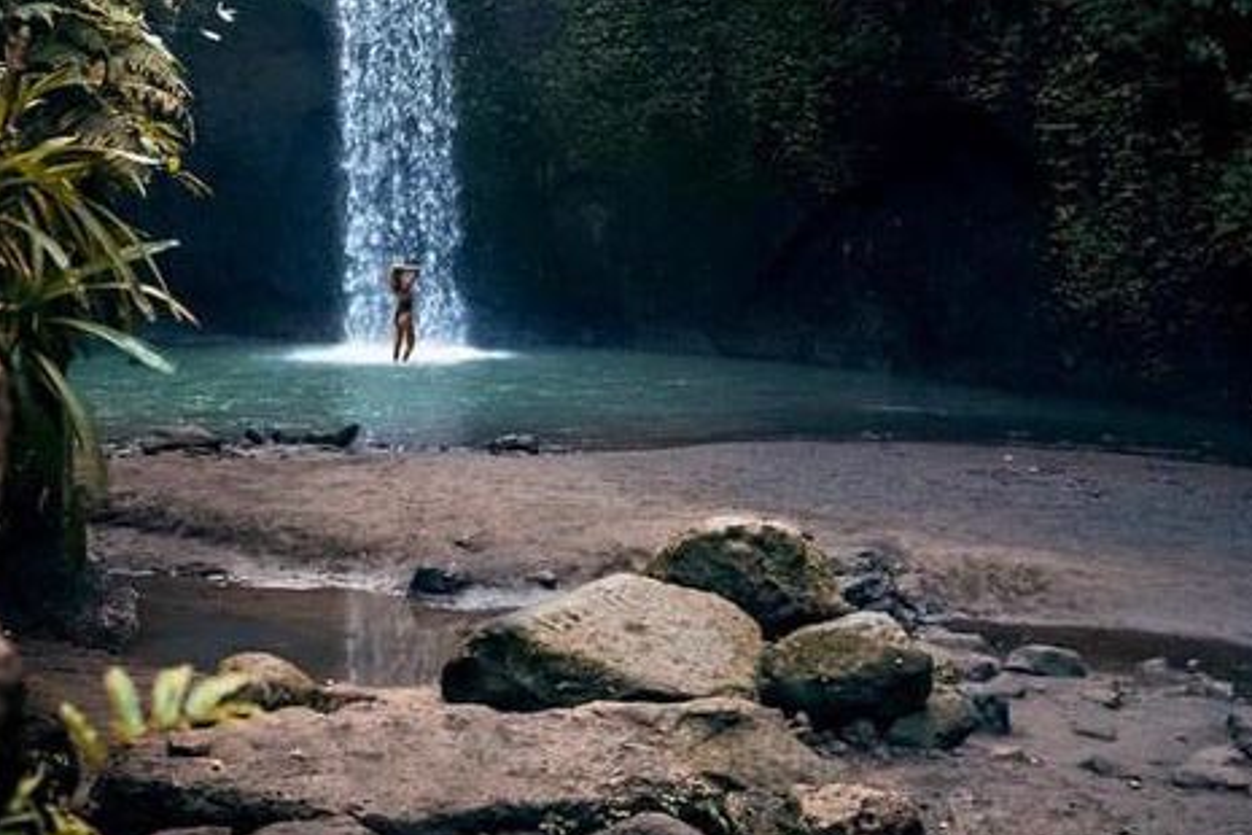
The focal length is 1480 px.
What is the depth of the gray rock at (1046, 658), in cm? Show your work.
Endpoints: (1003, 661), (1088, 664)
Real span ≈ 33.5 cm
Apparent span = sqrt((1088 - 1003)^2 + (664 - 661)^2) = 85 px
Depth = focal length * real span / apparent span = 1480 * 33.5 / 85 = 583.3 cm
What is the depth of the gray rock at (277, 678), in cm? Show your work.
Endpoints: (221, 662), (322, 707)
Real span ≈ 35.6 cm
Apparent span = sqrt((322 - 221)^2 + (707 - 662)^2) = 111 px
Depth = focal length * real span / apparent span = 1480 * 35.6 / 111 = 474.7 cm
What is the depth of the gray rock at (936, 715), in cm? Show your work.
Endpoints: (901, 749), (969, 688)
Real span ≈ 30.4 cm
Apparent span = sqrt((969 - 901)^2 + (749 - 688)^2) = 91 px
Depth = focal length * real span / apparent span = 1480 * 30.4 / 91 = 494.4 cm
